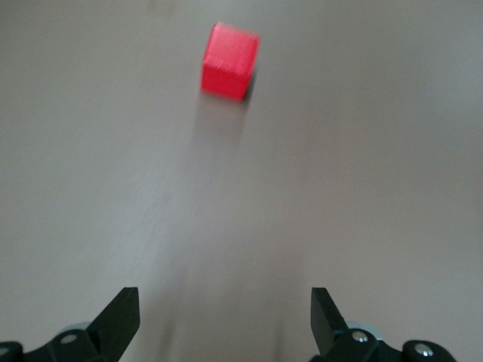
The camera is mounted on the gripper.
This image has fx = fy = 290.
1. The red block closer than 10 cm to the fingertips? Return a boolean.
False
